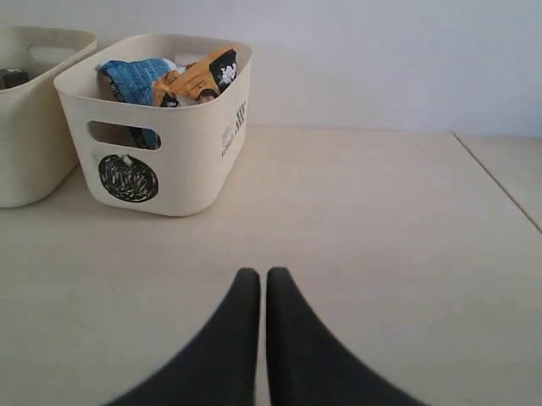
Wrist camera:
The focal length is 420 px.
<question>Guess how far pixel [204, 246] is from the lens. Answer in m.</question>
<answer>I'd say 0.445 meters.</answer>
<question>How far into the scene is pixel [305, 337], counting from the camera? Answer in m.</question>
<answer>0.081 meters.</answer>
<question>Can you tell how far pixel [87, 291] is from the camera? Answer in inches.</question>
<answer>That's 15.3 inches.</answer>
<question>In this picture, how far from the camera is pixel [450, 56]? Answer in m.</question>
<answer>The camera is 0.628 meters from pixel [450, 56].</answer>
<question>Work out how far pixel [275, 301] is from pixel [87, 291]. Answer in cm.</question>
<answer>roughly 34.5 centimeters</answer>
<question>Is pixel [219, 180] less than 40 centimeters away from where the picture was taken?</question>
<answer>nope</answer>
